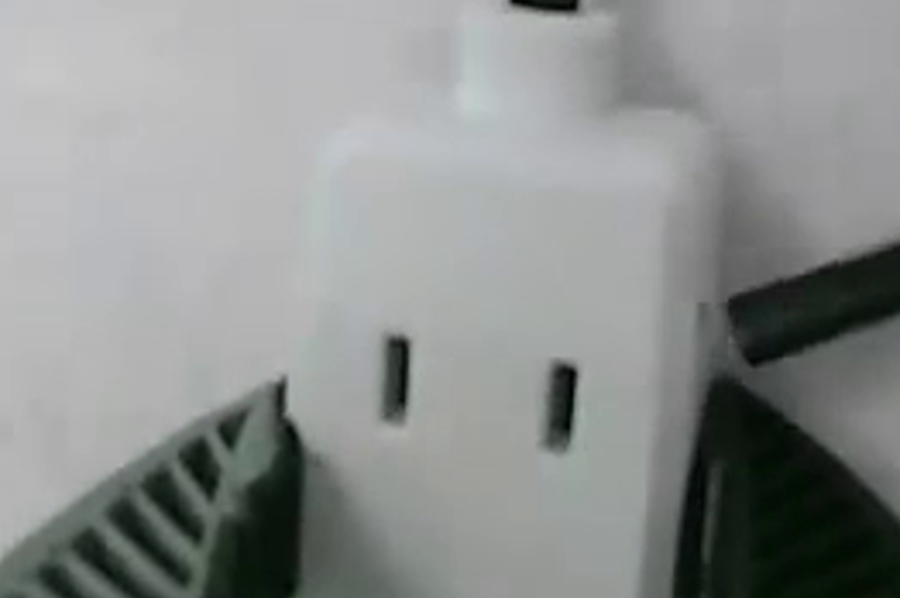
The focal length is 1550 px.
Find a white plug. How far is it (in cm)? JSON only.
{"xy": [510, 283], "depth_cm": 11.1}
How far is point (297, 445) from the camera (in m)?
0.118
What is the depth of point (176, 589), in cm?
10.0
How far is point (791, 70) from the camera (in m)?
0.131
